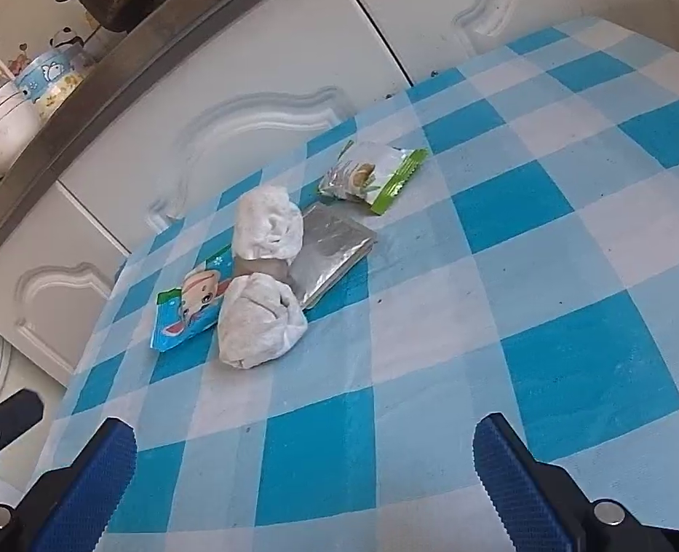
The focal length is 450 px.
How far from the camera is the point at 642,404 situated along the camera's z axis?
11.8 cm

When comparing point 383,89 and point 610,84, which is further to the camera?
point 383,89

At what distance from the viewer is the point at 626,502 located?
0.331 ft

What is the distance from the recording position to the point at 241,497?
17.9cm

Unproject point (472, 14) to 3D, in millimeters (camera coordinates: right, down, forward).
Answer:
(133, -255, 372)

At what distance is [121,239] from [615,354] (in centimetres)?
56.2

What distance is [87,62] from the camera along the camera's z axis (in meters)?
0.683

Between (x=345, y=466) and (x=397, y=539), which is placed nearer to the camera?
(x=397, y=539)

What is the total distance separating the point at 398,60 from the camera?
409 mm

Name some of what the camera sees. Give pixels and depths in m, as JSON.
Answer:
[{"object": "green snack packet", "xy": [372, 172], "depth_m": 0.285}, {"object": "blue-and-white checked table", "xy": [597, 290], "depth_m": 0.158}, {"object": "blue cartoon wrapper", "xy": [189, 309], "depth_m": 0.300}, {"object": "silver foil packet", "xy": [330, 256], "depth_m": 0.257}]

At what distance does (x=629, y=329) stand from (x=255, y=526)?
0.550 feet

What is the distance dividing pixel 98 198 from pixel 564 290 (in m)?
0.526

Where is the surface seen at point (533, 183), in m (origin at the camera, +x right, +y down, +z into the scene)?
(0.105, -0.051, 0.223)

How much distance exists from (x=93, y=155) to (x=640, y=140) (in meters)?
0.531

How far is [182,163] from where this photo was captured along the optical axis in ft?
1.565

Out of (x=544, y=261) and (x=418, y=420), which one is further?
(x=544, y=261)

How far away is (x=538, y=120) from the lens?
0.860 feet

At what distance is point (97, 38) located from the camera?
0.809m
